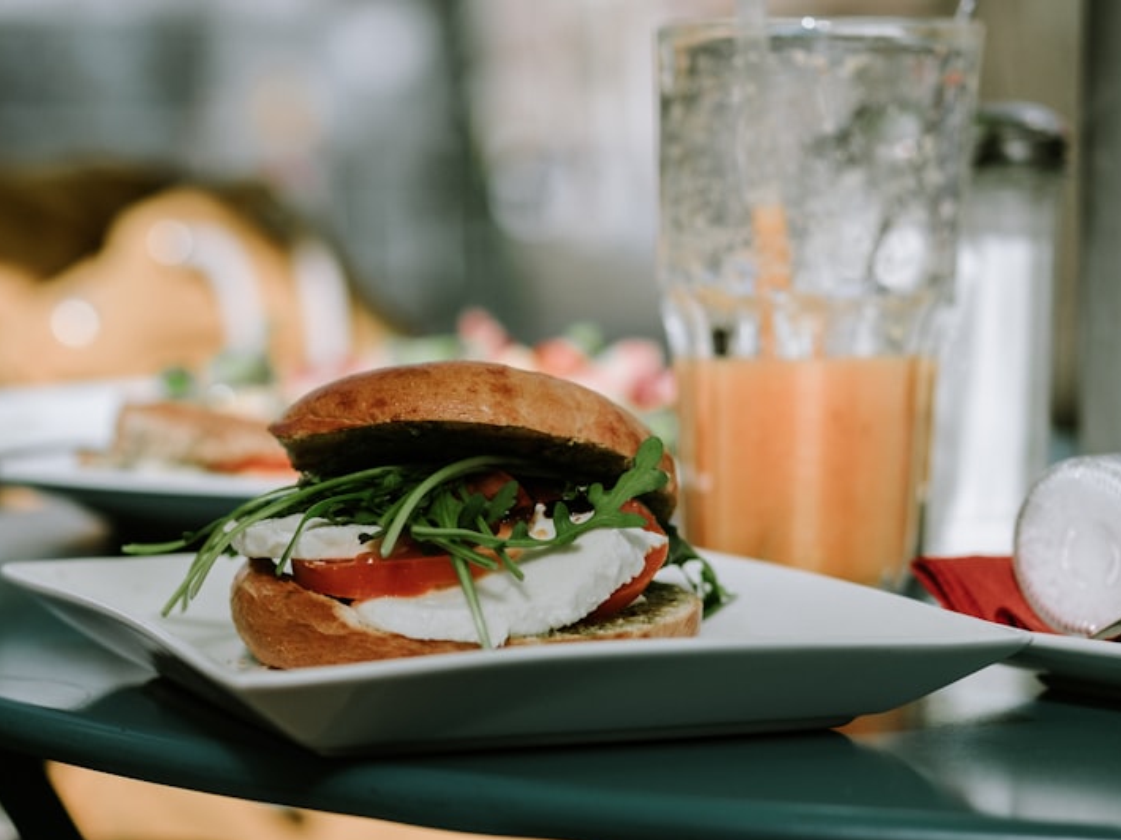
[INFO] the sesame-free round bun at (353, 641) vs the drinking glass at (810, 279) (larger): the drinking glass
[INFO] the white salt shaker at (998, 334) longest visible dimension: 15.5 centimetres
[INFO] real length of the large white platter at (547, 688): 21.3 centimetres
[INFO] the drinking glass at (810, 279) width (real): 8.8 centimetres
